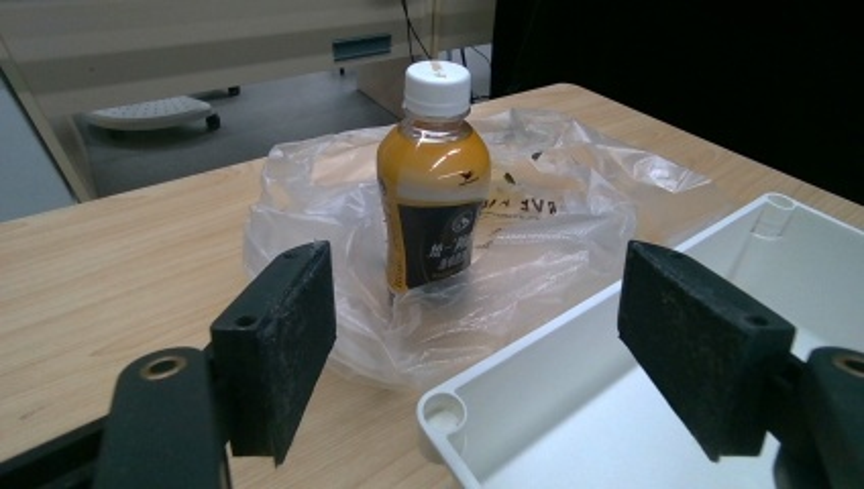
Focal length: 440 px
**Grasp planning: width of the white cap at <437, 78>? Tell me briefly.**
28mm or so.

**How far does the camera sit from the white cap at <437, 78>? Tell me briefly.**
About 191mm from the camera.

